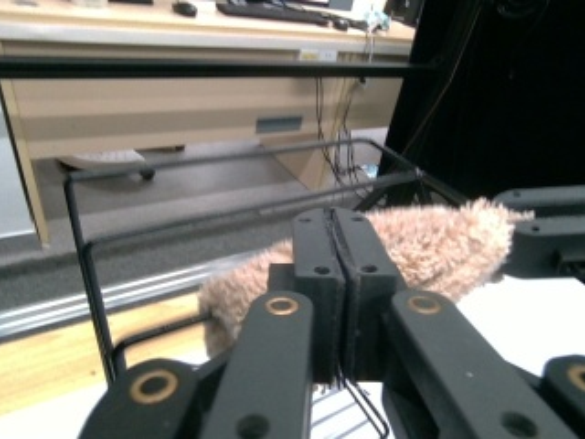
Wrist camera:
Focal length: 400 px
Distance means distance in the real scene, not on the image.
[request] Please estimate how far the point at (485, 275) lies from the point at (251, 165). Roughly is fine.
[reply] 196cm
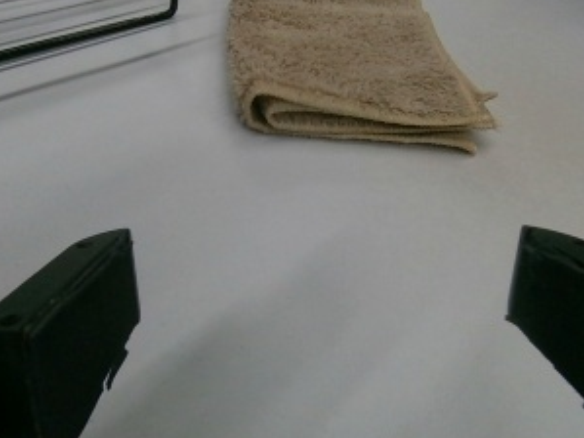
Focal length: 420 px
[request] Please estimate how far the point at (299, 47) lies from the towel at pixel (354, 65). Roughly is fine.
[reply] 3cm
